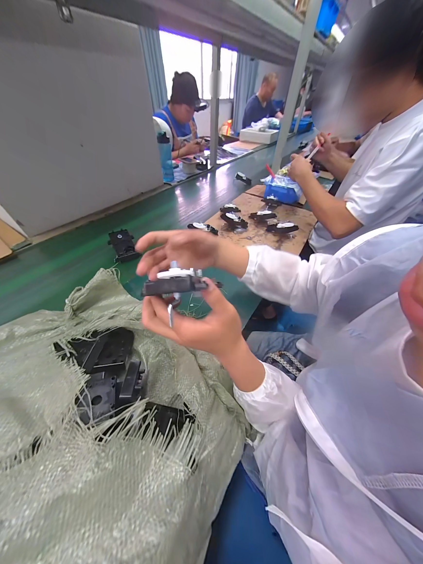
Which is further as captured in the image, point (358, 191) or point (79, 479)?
point (358, 191)

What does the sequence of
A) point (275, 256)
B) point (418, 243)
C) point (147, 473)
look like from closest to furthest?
point (147, 473) → point (418, 243) → point (275, 256)

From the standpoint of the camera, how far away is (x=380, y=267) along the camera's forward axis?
0.242 meters

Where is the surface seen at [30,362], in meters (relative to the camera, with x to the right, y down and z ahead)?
(-0.273, 0.122, 0.274)

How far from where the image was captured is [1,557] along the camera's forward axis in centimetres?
13.9

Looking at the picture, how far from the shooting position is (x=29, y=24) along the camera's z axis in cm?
53.2

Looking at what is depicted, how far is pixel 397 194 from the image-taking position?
21.50 inches

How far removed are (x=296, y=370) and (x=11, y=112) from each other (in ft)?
4.700

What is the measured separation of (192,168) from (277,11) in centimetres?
68.1

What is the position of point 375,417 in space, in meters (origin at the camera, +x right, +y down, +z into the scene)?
(0.153, 0.127, 0.169)

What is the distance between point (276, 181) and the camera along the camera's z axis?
93.9 centimetres

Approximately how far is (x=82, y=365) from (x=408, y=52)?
1160 millimetres

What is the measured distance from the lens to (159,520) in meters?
0.177

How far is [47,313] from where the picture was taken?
1.136ft

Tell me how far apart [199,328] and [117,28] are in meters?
0.991

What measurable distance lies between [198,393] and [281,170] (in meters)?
1.316

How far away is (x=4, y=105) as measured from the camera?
2.394 ft

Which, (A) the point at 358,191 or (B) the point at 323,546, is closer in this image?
(B) the point at 323,546

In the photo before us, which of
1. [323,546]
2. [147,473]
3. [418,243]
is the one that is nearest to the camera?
[323,546]

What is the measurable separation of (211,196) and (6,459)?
1.094 metres

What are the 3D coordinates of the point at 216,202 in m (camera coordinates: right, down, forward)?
(0.026, -0.431, 0.980)

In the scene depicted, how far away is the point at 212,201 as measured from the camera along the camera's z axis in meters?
0.958
